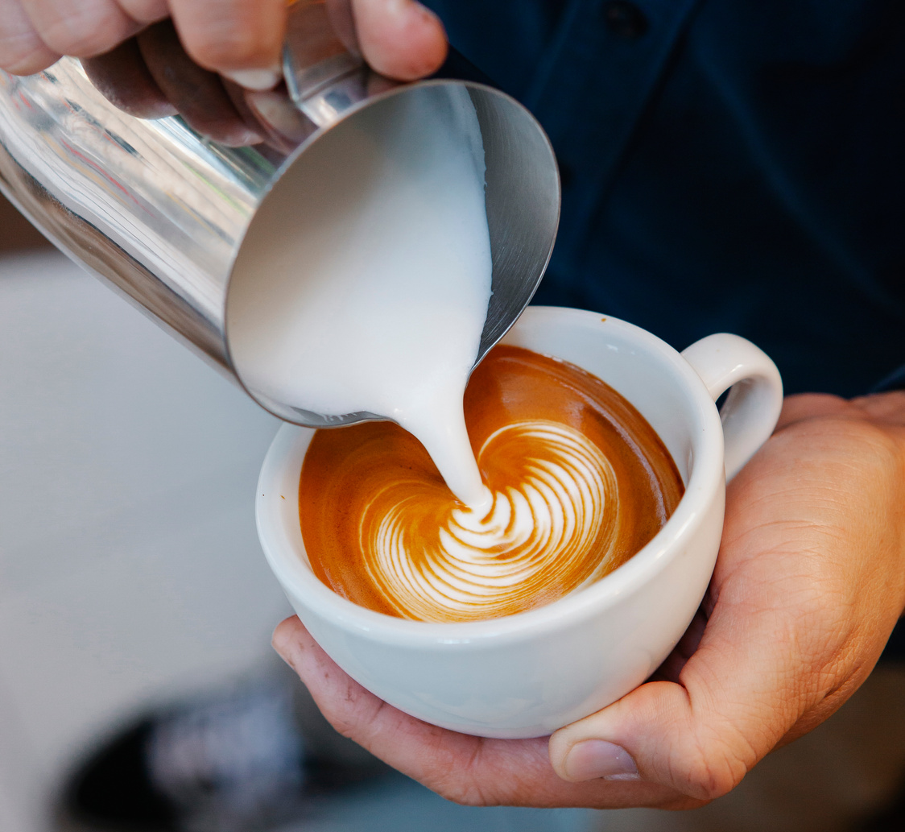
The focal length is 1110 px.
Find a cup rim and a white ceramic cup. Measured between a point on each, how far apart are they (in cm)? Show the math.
Cup rim: pixel (519, 621), depth ≈ 23.1 cm
White ceramic cup: pixel (589, 618), depth ≈ 23.2 cm
Offset in the image plane ≈ 1.5 cm
Depth offset = 23.2 - 23.1 = 0.1 cm
Straight-line distance = √(offset in the image plane² + depth offset²) = √(1.5² + 0.1²) = 1.5 cm
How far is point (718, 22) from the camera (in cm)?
32.2
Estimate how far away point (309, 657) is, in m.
0.310
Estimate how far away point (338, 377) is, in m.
0.274
